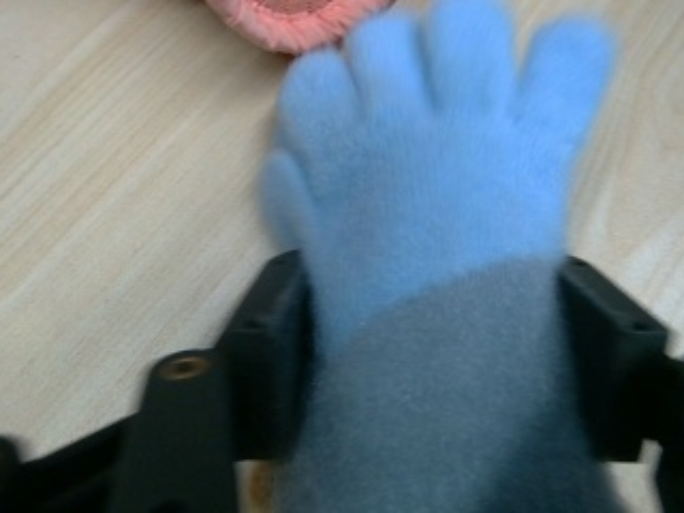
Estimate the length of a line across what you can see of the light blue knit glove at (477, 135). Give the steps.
Actual size ≈ 9.0 cm
Opposite edges: (271, 222), (606, 81)
Apparent size = √((606 − 271)² + (222 − 81)²) = 363 px
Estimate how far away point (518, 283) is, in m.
0.085
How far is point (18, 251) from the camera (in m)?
0.113
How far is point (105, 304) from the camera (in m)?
0.110
